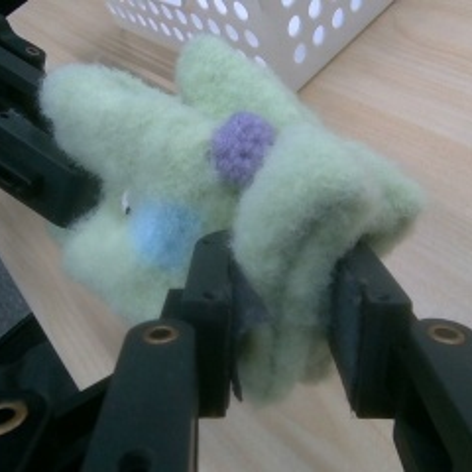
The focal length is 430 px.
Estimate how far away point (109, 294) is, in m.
0.097
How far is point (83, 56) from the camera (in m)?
0.338
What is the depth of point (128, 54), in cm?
31.7
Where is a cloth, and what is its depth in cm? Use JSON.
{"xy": [146, 126], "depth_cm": 8.9}
